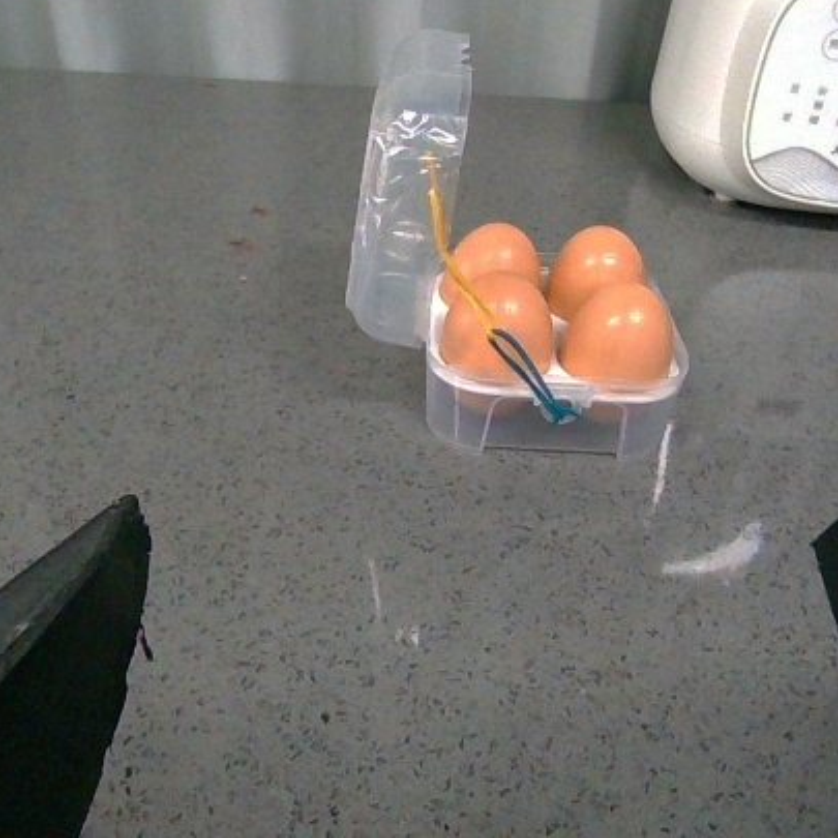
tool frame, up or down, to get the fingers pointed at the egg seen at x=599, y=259 Go down.
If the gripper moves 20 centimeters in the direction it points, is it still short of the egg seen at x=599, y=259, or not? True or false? true
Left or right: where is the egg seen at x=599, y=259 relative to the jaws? Confirmed: right.
